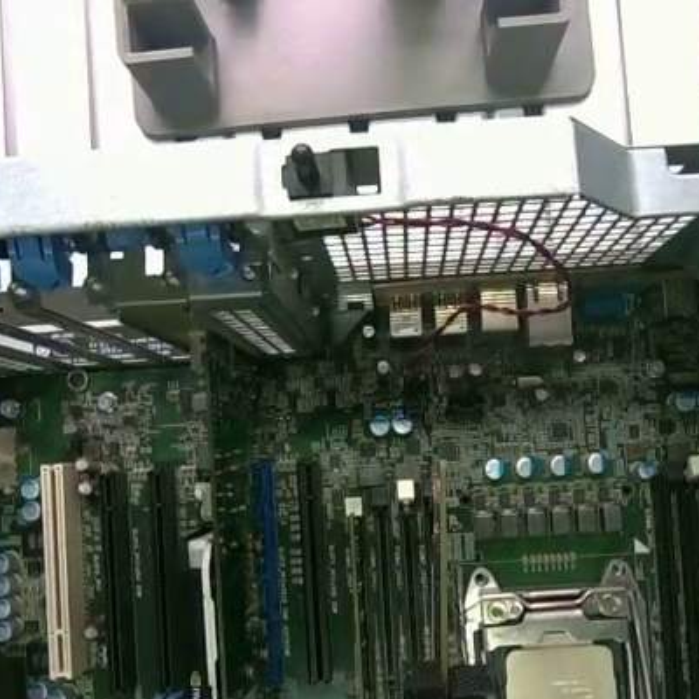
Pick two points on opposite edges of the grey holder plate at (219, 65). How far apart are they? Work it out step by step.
Actual size: about 19.9 cm
Opposite edges: (130, 69), (593, 69)
Size in the image = 593 - 130 = 463 px
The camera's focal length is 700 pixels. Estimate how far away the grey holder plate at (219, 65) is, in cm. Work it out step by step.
Depth = focal length * actual size / size in the image = 700 * 19.9 / 463 = 30.1 cm
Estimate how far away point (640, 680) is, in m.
0.279
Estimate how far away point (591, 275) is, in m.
0.260
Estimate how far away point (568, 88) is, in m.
0.308
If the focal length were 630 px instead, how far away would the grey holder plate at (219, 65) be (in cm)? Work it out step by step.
Depth = focal length * actual size / size in the image = 630 * 19.9 / 463 = 27.1 cm
